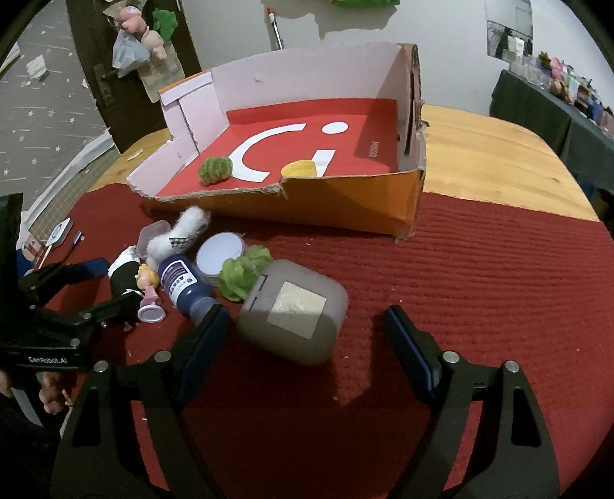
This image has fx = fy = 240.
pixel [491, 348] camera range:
93 mm
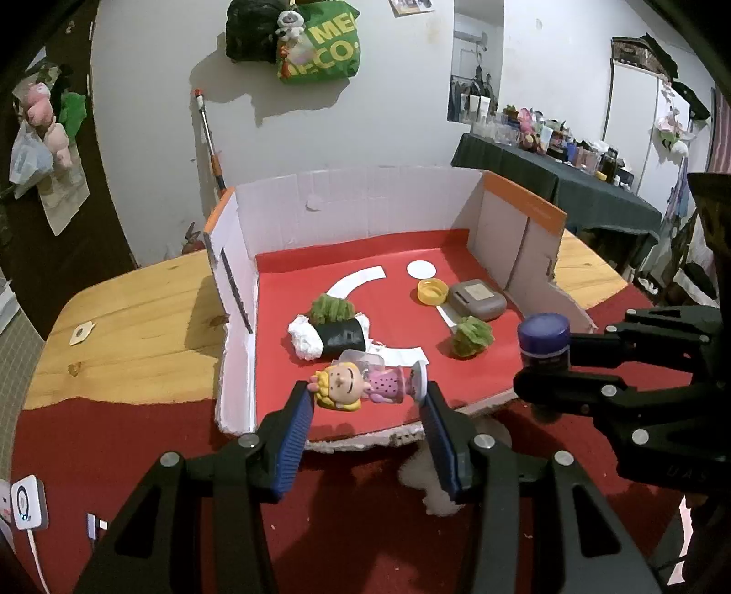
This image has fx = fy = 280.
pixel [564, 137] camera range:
955 mm
